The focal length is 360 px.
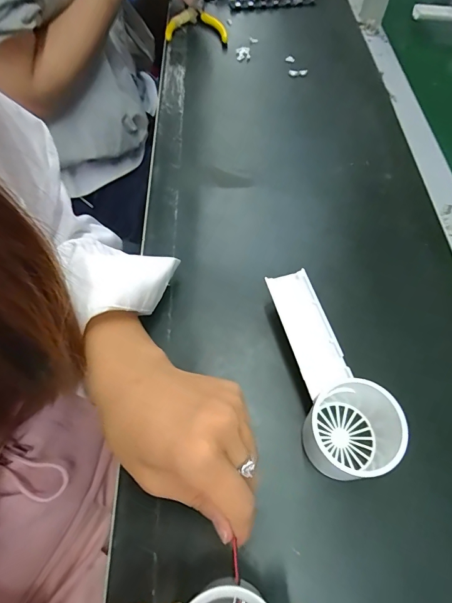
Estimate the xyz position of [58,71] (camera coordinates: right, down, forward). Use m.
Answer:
(-0.254, -0.355, 0.583)

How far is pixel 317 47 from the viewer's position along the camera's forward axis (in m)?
0.510

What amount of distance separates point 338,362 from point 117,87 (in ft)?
1.924

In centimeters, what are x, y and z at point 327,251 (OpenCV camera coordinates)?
(10.4, -5.1, 36.1)

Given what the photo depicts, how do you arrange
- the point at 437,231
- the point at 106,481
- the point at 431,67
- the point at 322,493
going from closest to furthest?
the point at 322,493, the point at 437,231, the point at 106,481, the point at 431,67

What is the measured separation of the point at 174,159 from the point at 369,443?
1.112 feet

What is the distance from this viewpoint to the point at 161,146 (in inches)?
16.35

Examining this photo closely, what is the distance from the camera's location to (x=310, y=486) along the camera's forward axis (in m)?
0.252

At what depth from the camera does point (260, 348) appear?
1.001ft

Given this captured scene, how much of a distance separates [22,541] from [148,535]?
150mm

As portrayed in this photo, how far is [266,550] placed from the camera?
245mm

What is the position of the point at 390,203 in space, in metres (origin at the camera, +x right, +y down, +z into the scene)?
(0.179, -0.106, 0.377)

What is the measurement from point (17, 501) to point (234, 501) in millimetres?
226

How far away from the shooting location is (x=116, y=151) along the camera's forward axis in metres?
0.650

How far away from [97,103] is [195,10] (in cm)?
20.6

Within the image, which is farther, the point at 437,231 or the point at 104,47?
the point at 104,47

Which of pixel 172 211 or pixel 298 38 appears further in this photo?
pixel 298 38

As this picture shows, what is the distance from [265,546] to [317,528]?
0.125 feet

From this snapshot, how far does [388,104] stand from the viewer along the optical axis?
0.455m

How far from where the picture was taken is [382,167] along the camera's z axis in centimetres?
39.6

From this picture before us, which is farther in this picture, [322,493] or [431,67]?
[431,67]

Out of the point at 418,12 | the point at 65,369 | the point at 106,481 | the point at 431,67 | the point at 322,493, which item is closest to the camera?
the point at 65,369

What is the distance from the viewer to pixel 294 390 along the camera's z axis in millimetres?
279
